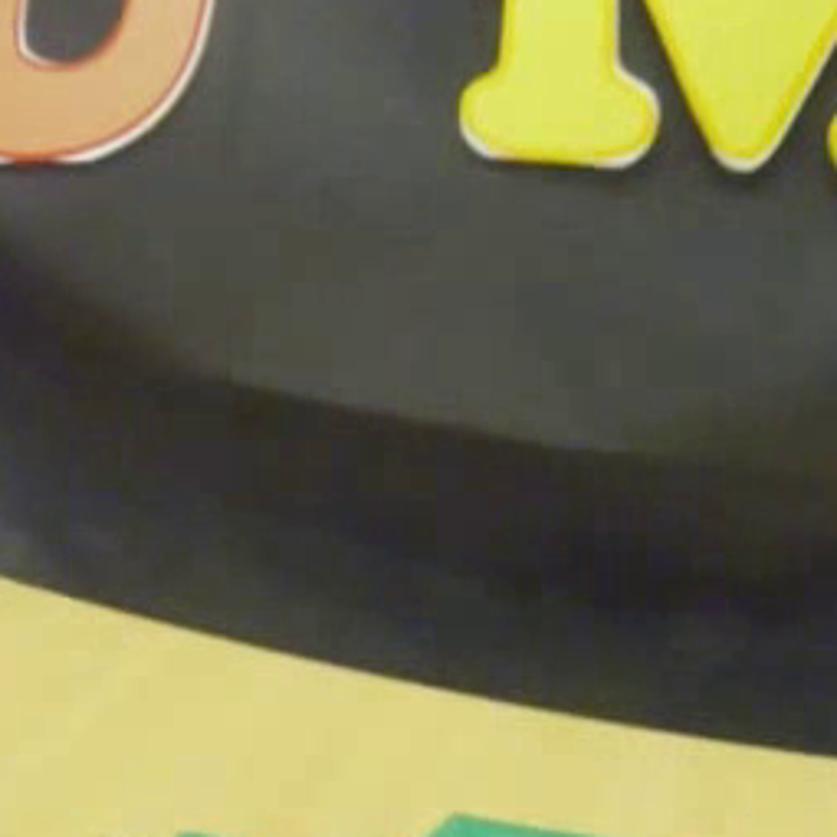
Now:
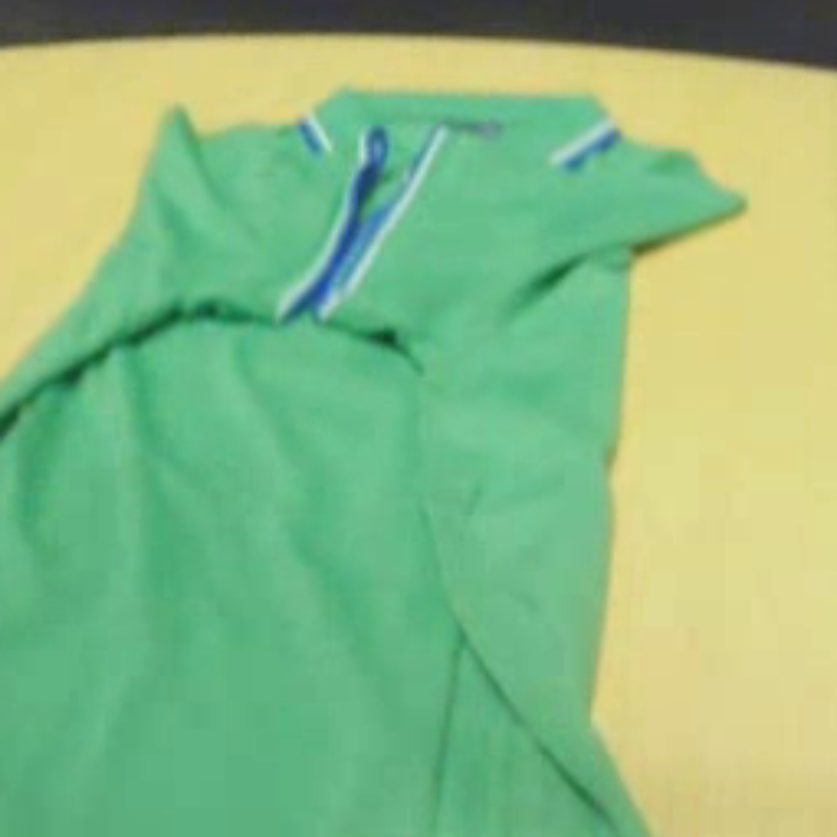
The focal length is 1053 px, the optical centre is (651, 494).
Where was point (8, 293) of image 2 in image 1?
out of view
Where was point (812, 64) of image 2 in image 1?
out of view
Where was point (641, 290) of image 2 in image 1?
out of view
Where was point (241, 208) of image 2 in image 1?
out of view
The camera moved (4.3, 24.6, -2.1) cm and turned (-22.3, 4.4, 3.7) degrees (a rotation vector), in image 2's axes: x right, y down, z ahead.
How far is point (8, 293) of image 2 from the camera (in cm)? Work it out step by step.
In image 1: out of view, so can't triangulate
Estimated depth: about 40.8 cm
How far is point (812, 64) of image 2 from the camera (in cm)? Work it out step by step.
In image 1: out of view, so can't triangulate
Estimated depth: about 65.6 cm
